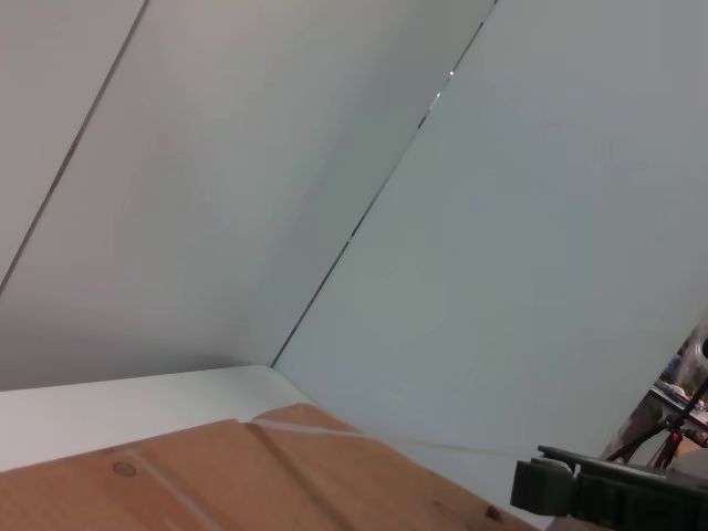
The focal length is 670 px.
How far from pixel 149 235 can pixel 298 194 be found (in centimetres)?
18.8

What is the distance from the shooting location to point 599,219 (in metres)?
0.748

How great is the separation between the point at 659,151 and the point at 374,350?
40.8cm

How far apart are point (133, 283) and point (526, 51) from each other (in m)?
0.520

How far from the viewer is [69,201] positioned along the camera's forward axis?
0.627m

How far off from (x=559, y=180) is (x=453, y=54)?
209 millimetres

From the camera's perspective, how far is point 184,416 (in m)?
0.718

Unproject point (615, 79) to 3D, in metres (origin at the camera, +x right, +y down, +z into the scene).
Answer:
(0.295, -0.208, 0.747)

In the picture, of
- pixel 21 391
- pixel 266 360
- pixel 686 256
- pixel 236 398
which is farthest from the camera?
pixel 266 360

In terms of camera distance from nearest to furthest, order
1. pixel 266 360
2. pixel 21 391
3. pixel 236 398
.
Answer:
pixel 21 391 → pixel 236 398 → pixel 266 360

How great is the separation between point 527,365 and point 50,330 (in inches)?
20.38

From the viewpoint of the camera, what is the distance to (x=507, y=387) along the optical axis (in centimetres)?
78.8

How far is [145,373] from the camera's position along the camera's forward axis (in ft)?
2.659

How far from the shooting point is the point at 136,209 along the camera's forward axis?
2.221 ft

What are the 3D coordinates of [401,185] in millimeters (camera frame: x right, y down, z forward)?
(70, -108, 871)

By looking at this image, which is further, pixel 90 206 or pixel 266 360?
pixel 266 360

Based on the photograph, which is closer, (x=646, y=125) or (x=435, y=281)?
(x=646, y=125)

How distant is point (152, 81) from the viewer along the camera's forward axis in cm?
61.4

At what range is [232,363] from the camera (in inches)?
35.69

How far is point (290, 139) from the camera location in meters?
0.755

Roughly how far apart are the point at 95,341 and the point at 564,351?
0.516 m

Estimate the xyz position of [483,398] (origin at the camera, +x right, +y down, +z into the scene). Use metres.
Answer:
(0.163, 0.155, 0.801)

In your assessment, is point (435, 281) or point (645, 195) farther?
point (435, 281)
